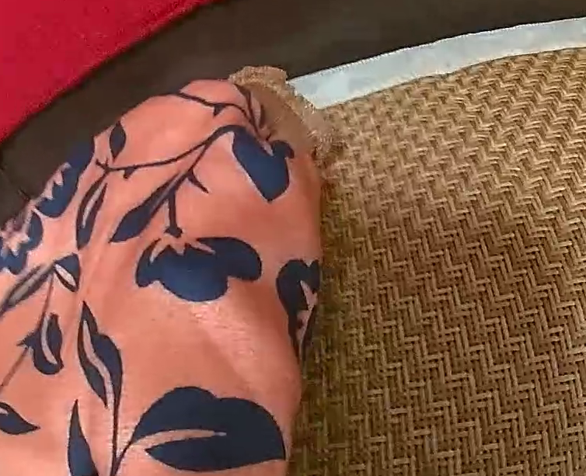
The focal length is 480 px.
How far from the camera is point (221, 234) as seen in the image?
0.338 ft

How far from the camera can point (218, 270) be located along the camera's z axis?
0.097 meters

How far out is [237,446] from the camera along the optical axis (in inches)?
3.15

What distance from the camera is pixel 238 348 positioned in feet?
0.292

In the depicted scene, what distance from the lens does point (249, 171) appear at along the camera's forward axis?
0.114 m

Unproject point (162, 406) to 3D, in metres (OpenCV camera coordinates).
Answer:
(-0.024, 0.032, 0.083)

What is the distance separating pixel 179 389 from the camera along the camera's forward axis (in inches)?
3.34

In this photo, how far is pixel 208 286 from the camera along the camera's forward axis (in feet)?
0.310

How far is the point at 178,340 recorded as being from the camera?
9.0cm

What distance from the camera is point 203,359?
8.8 centimetres
